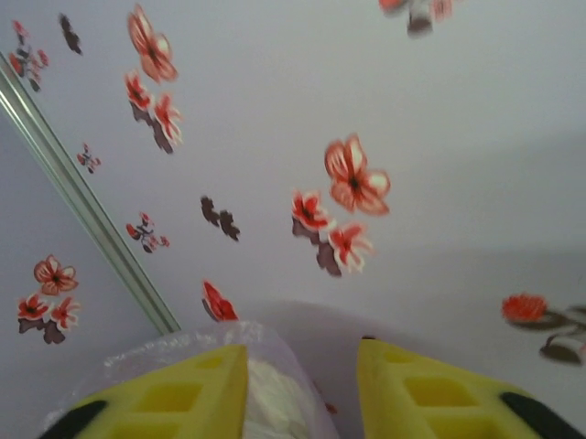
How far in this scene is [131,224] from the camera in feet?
1.938

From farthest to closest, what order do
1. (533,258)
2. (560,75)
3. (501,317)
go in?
(501,317) > (533,258) > (560,75)

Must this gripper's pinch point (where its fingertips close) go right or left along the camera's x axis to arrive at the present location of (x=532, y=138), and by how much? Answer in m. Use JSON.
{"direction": "right", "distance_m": 0.134}

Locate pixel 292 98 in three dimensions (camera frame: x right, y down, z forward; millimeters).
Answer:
(-2, -97, 285)

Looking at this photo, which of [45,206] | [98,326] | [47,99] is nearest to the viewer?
[47,99]

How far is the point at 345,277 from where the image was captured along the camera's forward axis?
1.160 feet

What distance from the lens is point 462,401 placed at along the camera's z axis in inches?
2.56

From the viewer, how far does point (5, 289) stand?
1.784 ft

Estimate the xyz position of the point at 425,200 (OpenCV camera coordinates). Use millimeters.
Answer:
(95, -14, 261)

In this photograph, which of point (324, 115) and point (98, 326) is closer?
point (324, 115)

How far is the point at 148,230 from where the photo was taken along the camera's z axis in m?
0.565

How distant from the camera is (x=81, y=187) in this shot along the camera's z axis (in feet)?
1.962

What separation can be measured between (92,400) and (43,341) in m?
0.651

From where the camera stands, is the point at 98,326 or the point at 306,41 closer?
the point at 306,41

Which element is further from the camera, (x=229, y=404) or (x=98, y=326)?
(x=98, y=326)

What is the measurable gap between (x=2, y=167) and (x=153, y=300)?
330 millimetres

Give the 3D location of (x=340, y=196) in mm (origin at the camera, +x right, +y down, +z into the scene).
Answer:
(38, -21, 307)

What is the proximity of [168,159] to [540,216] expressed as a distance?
379 mm

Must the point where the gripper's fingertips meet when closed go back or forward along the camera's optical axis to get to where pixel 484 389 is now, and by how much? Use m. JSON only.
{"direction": "back", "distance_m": 0.029}

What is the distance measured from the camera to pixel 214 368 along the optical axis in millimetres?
77

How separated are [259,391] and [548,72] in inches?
11.73

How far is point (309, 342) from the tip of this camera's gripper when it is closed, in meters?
0.382

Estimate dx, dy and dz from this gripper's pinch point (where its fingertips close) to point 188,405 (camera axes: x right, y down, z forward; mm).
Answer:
(-24, 2, -20)

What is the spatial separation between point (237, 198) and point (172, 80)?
0.135m

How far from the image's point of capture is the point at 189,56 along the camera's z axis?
325 millimetres

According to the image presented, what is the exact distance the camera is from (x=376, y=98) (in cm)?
24.5

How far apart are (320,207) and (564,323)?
201mm
